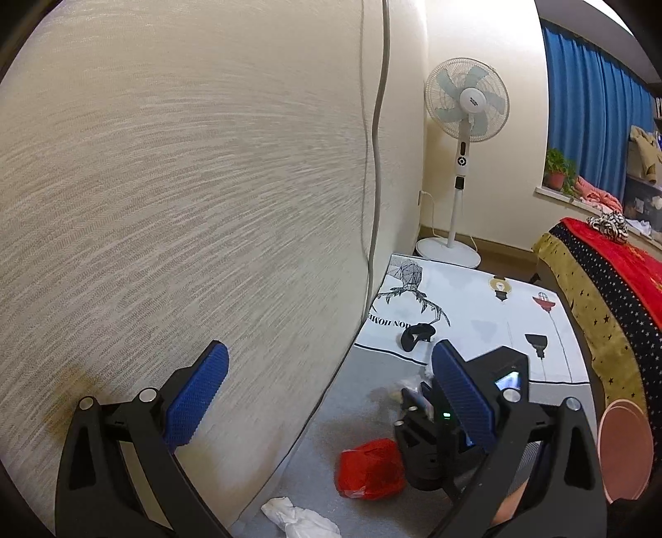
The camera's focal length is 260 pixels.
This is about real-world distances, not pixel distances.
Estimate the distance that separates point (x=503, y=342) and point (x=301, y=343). Around 384 millimetres.
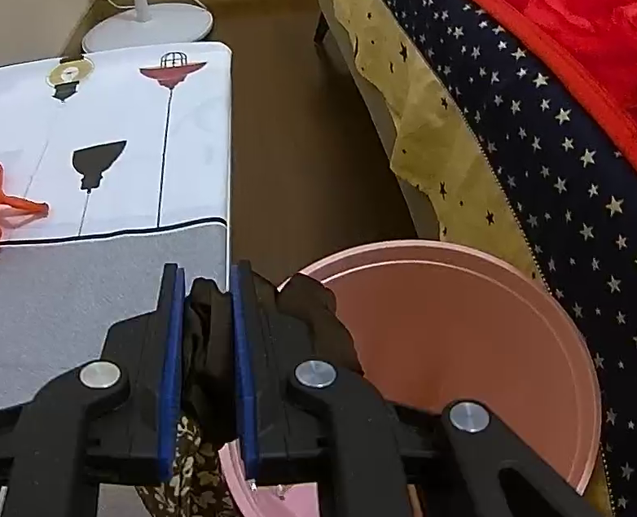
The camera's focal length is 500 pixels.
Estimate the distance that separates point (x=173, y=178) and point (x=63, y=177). Around 110 millimetres.
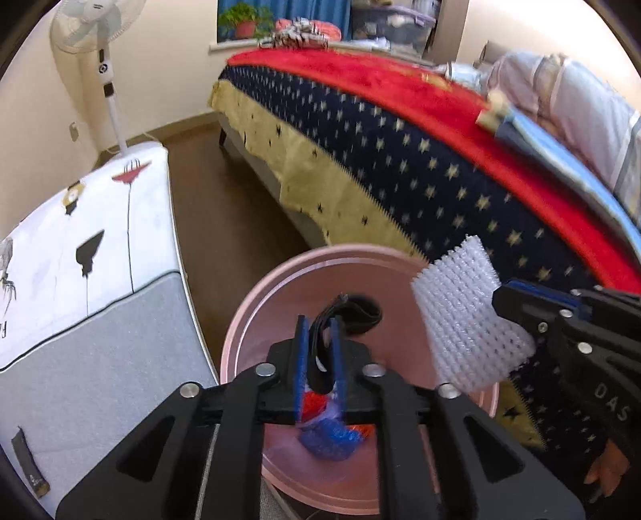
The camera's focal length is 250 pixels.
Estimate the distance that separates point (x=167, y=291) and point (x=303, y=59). Around 507 millimetres.
